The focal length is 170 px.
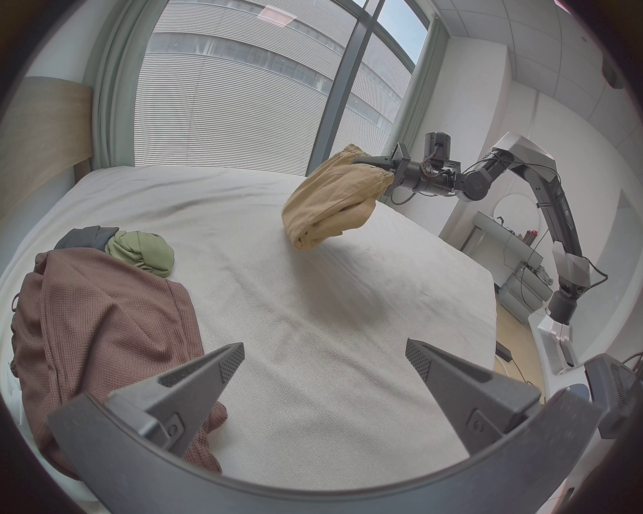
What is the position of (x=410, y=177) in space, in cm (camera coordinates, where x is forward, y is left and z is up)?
(29.8, -17.3, 15.7)

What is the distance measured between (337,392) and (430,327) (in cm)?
24.7

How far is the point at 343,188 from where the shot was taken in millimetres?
261

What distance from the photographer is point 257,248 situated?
13.90 inches

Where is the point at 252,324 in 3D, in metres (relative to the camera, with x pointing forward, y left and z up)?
(0.217, 0.094, -0.092)

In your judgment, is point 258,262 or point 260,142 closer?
point 258,262

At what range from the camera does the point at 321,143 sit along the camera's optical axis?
51.55 inches

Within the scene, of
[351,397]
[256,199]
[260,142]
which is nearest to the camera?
[351,397]

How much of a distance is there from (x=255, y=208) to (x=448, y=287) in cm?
65.6

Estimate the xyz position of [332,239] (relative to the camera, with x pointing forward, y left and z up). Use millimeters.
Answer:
(489, -31, 53)

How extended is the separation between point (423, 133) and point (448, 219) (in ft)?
3.464

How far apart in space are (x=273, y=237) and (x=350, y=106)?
150.8cm

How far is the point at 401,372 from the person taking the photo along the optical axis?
0.214 metres

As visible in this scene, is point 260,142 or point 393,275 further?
point 260,142

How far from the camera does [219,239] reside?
1.104 feet

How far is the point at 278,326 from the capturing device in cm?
22.9

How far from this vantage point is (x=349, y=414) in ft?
0.504

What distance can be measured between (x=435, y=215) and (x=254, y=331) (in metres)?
2.166

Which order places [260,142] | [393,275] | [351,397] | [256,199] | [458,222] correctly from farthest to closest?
[458,222] > [260,142] > [256,199] > [393,275] > [351,397]

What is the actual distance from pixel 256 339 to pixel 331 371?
104 mm

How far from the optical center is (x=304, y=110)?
1.112 metres

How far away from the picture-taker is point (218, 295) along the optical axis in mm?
234
